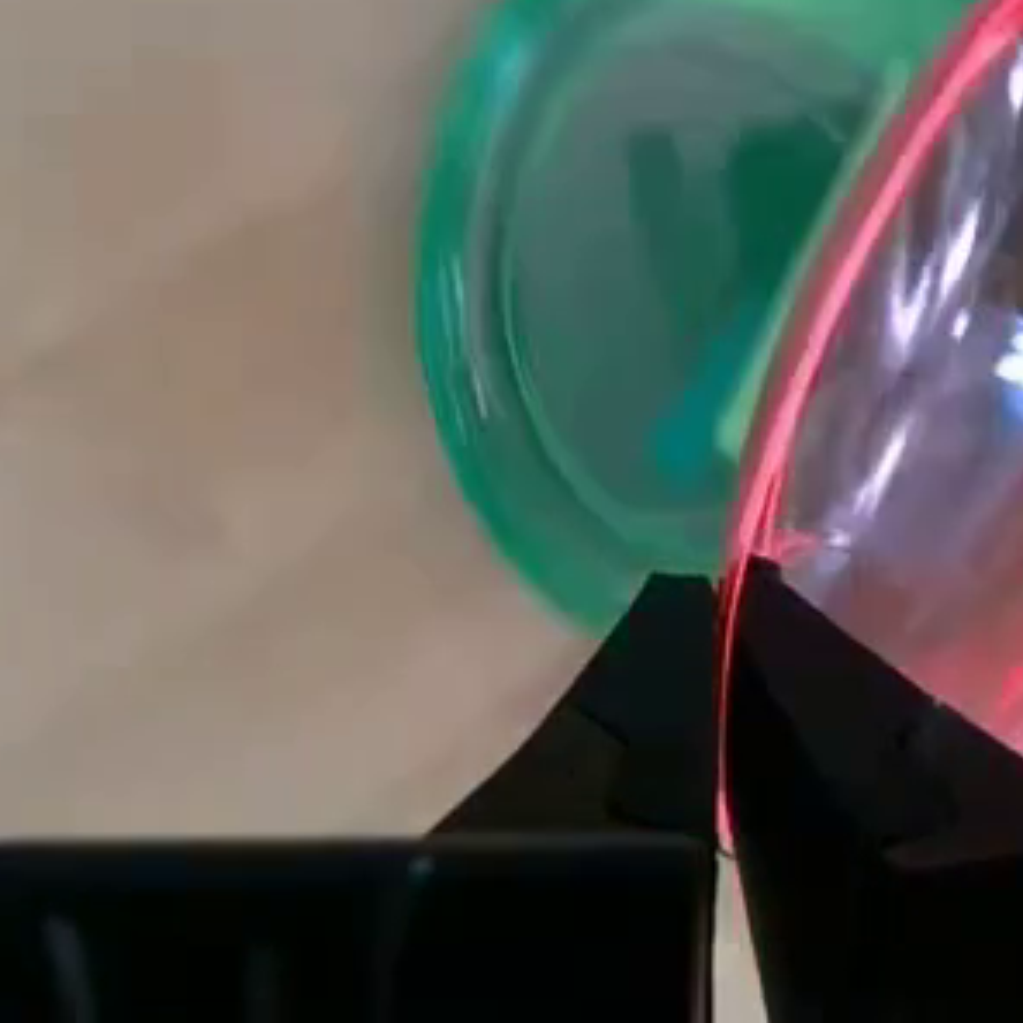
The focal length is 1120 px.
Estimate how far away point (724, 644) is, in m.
0.087
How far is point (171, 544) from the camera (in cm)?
18.7
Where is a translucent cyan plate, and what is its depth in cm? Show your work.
Location: (703, 39)
Opposite edges: (462, 77), (802, 245)
Size in the image = sqrt((802 - 462)^2 + (245 - 77)^2) = 379 px
Real size: about 7.1 cm
Depth = focal length * real size / size in the image = 1120 * 7.1 / 379 = 21.0 cm
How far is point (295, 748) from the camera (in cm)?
20.3
